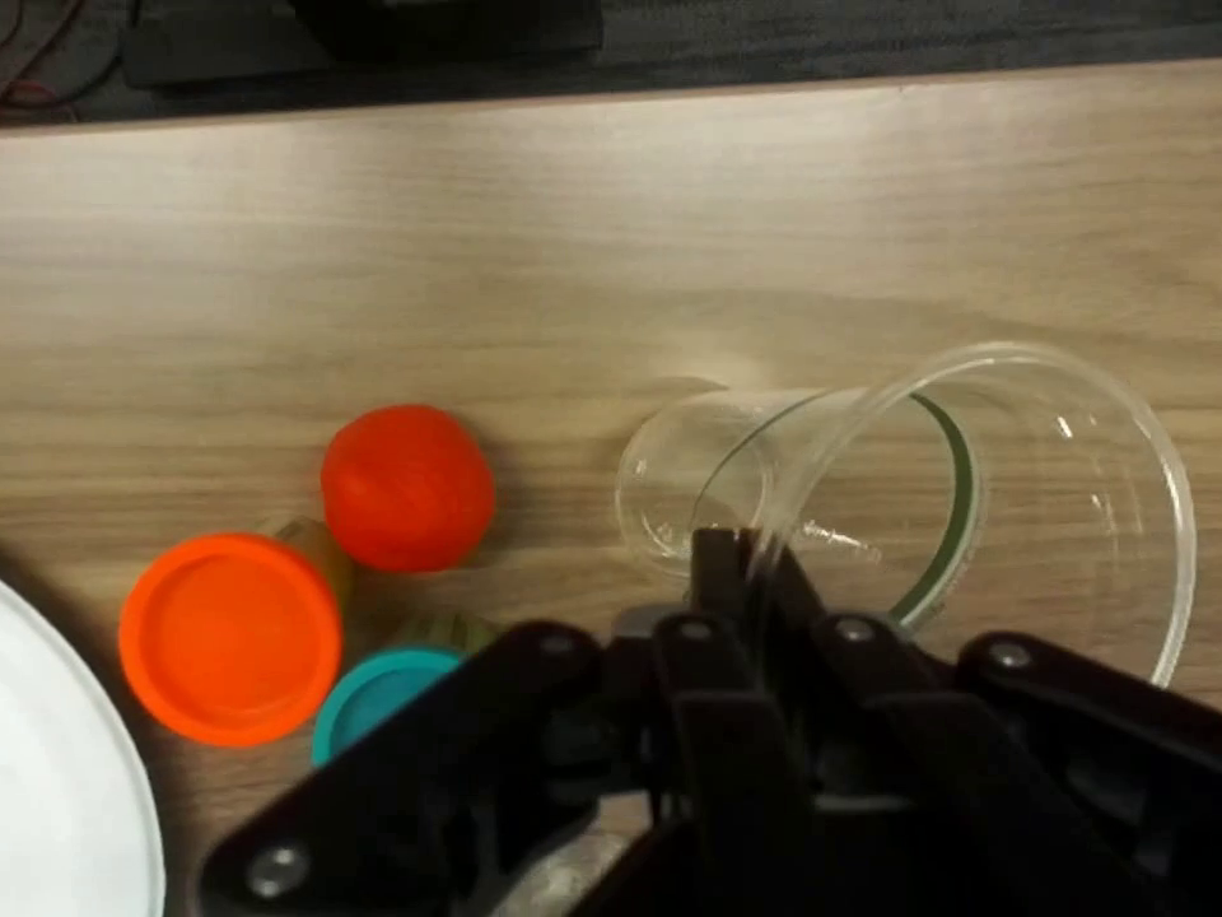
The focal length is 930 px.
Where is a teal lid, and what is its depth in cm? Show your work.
Position in the image: (392, 676)
Opposite edges: (314, 735), (431, 648)
Span in the image = sqrt((431 - 314)**2 + (735 - 648)**2) = 146 px
Physical span ~ 3.6 cm
Distance = focal length * physical span / span in the image = 930 * 3.6 / 146 = 22.9 cm
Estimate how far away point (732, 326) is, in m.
0.27
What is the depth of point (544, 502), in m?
0.27
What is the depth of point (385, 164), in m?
0.26
